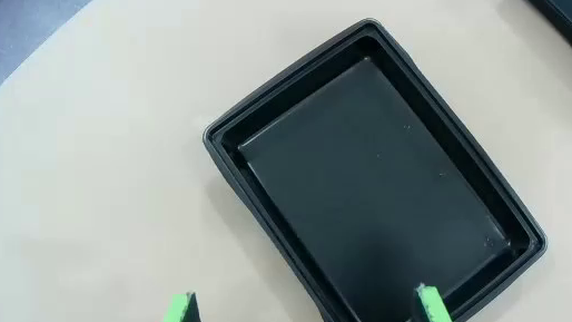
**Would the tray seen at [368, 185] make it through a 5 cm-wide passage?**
no

